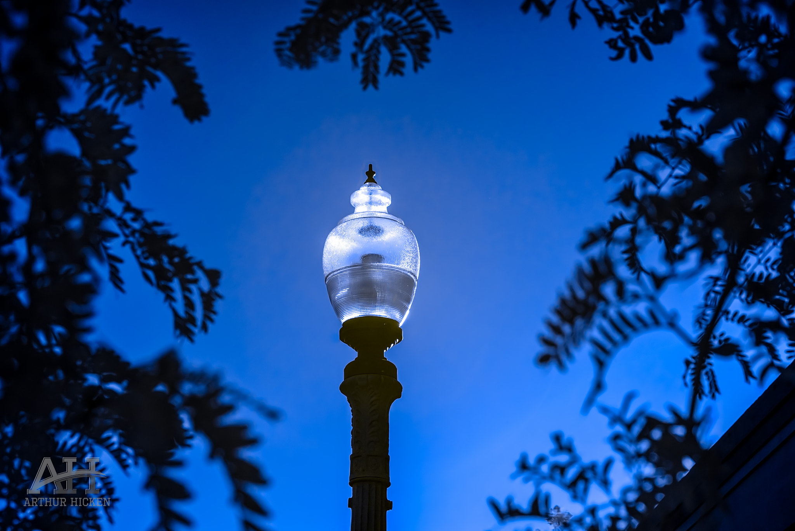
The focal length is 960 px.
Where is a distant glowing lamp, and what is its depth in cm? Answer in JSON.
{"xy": [370, 258], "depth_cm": 415.3}
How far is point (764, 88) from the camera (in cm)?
195.1
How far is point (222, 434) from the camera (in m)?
1.716
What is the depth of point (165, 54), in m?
2.274
